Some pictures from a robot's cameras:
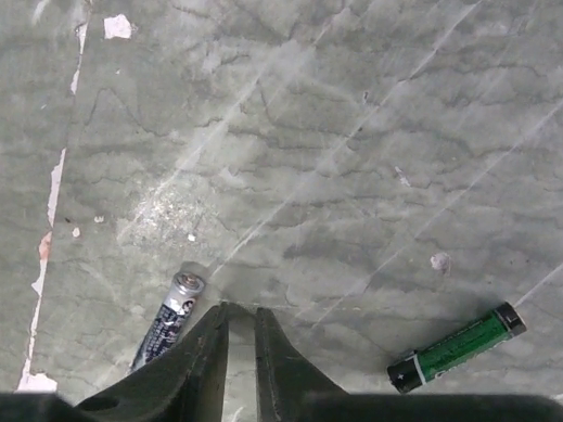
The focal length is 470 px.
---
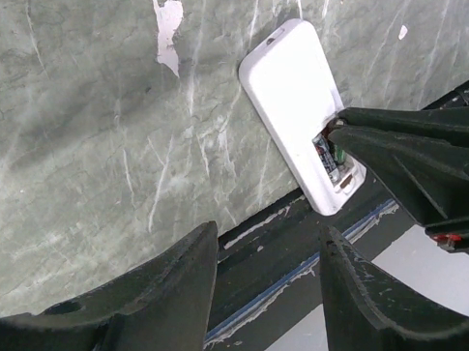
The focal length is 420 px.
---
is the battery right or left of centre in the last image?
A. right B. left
A
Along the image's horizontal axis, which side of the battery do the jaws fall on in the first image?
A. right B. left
B
